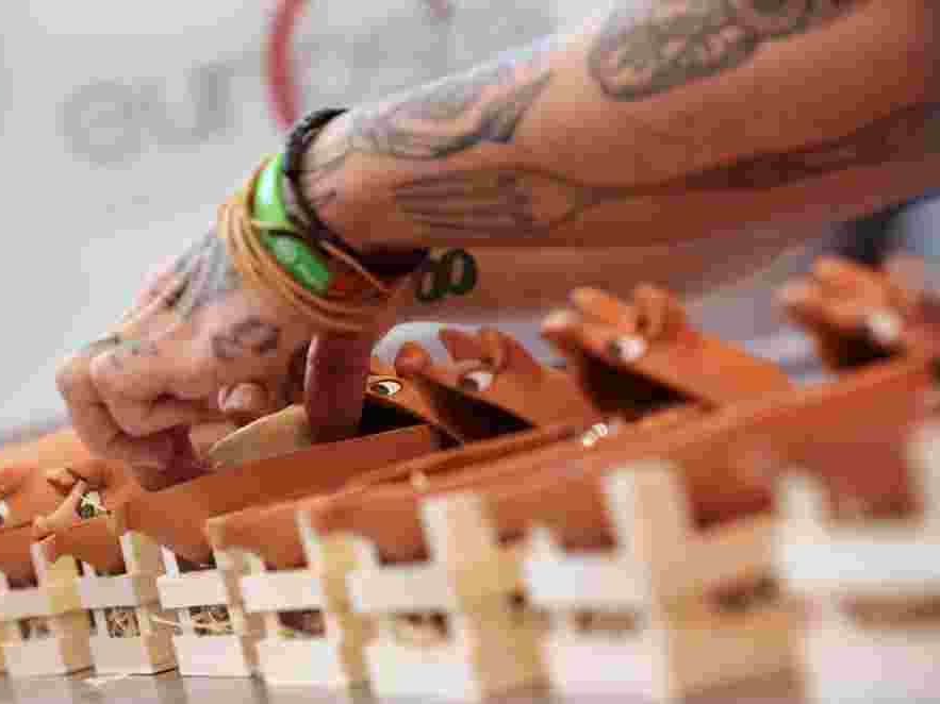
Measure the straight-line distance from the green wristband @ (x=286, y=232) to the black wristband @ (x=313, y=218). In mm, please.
Roughly 10 millimeters.

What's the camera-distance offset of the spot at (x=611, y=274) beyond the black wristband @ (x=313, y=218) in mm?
It's 167 millimeters farther away.

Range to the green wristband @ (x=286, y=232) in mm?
Around 688 millimeters.

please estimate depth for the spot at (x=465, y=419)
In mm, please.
Somewhere near 685 millimeters.

